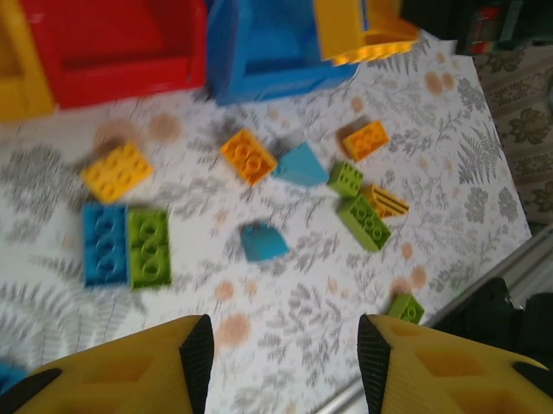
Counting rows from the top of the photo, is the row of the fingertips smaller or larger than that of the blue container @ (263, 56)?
The row number is larger for the fingertips.
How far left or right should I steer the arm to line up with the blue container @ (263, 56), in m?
0.020m left, approximately.
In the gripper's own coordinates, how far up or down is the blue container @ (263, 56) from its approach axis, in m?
The up/down offset of the blue container @ (263, 56) from the tool axis, in the end effector's frame, is 0.060m up.
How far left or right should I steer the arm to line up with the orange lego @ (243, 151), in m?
0.038m left, approximately.
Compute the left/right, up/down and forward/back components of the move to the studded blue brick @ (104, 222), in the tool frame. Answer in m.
Move the gripper 0.137m left, 0.051m down and 0.158m forward.
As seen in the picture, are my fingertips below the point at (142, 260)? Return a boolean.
True.
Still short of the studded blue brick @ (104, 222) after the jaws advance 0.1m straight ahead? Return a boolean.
True
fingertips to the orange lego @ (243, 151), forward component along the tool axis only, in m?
About 0.247m along the axis.
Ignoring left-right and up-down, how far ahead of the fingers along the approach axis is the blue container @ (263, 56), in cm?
The blue container @ (263, 56) is 34.0cm ahead.
